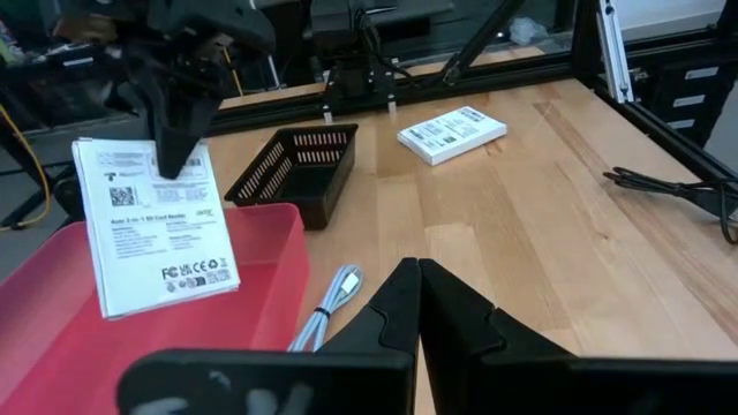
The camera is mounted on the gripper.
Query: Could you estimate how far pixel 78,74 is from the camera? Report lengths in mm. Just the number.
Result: 1712
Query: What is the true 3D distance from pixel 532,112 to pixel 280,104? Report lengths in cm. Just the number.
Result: 42.3
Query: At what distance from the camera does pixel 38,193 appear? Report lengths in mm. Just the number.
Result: 2568
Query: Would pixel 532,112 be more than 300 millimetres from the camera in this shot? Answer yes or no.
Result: yes
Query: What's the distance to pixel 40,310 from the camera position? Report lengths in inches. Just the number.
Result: 13.3
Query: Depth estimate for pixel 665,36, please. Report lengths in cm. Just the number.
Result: 60.3
